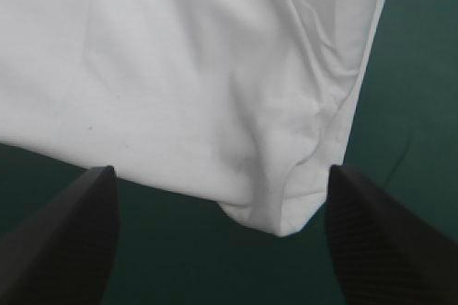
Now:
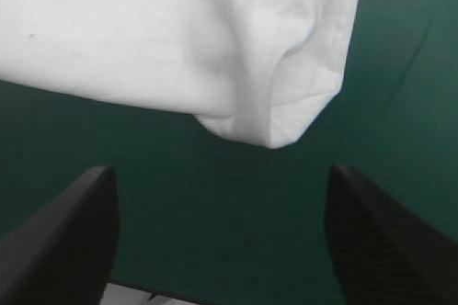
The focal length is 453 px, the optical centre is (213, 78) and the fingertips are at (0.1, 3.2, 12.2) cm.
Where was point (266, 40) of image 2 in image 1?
[281, 154]
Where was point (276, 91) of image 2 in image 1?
[286, 190]
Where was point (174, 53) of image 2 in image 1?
[204, 150]
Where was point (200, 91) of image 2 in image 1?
[224, 183]
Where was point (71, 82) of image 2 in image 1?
[119, 167]
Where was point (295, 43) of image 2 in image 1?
[303, 157]
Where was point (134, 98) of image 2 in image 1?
[170, 185]
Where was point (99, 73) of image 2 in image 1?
[143, 161]
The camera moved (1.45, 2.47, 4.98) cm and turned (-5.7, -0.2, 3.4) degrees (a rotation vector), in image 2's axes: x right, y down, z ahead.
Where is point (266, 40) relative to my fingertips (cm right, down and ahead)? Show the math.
Match in image 1: (281, 154)
Lens distortion: small
Corrected for the turn = (281, 154) rotated by (5.7, 0.2, -3.4) degrees = (285, 104)
Parallax in y = 104 - 40 = 64 px
Pixels from centre = 104 - 78 = 26 px
Depth = (focal length · move down - pixels from centre · move ahead) / parallax = (453 · 2.47 - 26 · 4.98) / 64 = (1118.91 - 129.48) / 64 = 989.43 / 64 = 15.5 cm
Right of the camera = (x - centre x) · depth / focal length = (266 - 213) · 15.5 / 453 = 1.8 cm
Down from the camera = (y - centre y) · depth / focal length = (40 - 78) · 15.5 / 453 = -1.3 cm
From the fingertips = (right, down, depth) - fingertips = (1.8, -1.3, 15.5) - (0.1, 3.2, 12.2) = (1.7, -4.5, 3.3) cm
Between the fingers? no
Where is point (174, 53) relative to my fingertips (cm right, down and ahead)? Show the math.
Match in image 1: (204, 150)
Lens distortion: small
Corrected for the turn = (204, 150) rotated by (5.7, 0.2, -3.4) degrees = (209, 105)
Parallax in y = 105 - 53 = 52 px
Pixels from centre = 105 - 78 = 27 px
Depth = (focal length · move down - pixels from centre · move ahead) / parallax = (453 · 2.47 - 27 · 4.98) / 52 = (1118.91 - 134.46) / 52 = 984.45 / 52 = 18.9 cm
Right of the camera = (x - centre x) · depth / focal length = (174 - 213) · 18.9 / 453 = -1.6 cm
Down from the camera = (y - centre y) · depth / focal length = (53 - 78) · 18.9 / 453 = -1.0 cm
From the fingertips = (right, down, depth) - fingertips = (-1.6, -1.0, 18.9) - (0.1, 3.2, 12.2) = (-1.7, -4.2, 6.7) cm
Between the fingers? no
